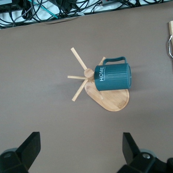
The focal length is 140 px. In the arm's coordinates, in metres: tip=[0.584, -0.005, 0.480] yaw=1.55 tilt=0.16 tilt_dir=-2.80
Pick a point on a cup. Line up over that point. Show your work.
Cup: at (113, 77)
Where the gripper would land: (94, 108)
Error right in the picture: about 0.064 m
Error up in the picture: about 0.104 m
Picture right, in the arm's axes = (cos(yaw), sin(yaw)) = (cos(1.55), sin(1.55)) = (0.021, 1.000)
Picture up, in the arm's axes = (-sin(yaw), cos(yaw)) = (-1.000, 0.021)
Move = error right * picture right + error up * picture up = 0.064 * (0.021, 1.000) + 0.104 * (-1.000, 0.021) = (-0.103, 0.066) m
Target = tip + move = (0.584, -0.005) + (-0.103, 0.066) = (0.481, 0.061) m
Distance to move = sqrt((-0.103)^2 + 0.066^2) = 0.122 m
Lined up before moving (within 0.02 m)? 0.122 >= 0.02, so no
